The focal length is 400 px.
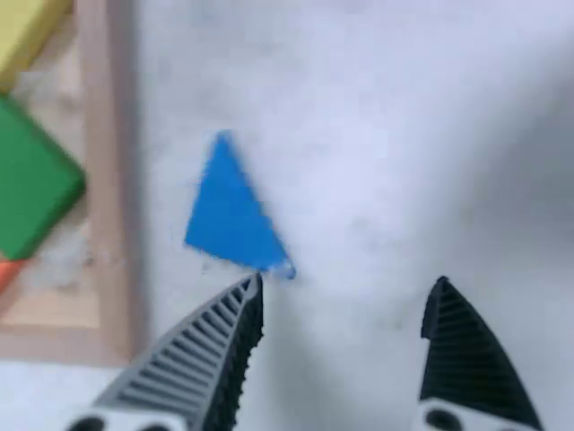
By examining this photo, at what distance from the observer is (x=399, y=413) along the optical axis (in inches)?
5.04

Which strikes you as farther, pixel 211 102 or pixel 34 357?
pixel 34 357

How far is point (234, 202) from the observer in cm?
11.7

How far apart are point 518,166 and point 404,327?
0.055 meters

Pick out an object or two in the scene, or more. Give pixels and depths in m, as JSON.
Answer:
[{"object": "tray", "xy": [112, 180], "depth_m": 0.119}, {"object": "blue triangle", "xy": [229, 211], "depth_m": 0.118}]

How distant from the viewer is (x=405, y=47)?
10.4cm

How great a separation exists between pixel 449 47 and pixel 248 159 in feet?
0.197

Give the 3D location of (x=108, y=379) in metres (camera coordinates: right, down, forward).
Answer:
(-0.062, 0.057, 0.141)

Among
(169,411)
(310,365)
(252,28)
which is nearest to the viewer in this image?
(169,411)

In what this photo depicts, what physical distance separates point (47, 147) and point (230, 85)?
2.20 inches

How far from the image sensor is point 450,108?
106 mm

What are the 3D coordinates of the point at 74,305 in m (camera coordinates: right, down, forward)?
(-0.070, 0.030, 0.135)

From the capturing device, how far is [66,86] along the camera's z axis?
0.117 m

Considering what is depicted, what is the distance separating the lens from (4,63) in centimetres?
11.3

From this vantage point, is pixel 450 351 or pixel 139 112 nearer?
pixel 450 351

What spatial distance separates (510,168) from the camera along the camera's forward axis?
10.7 centimetres

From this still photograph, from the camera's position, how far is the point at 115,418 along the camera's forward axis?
0.073 m

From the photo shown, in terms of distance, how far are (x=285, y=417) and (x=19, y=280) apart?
0.098 meters
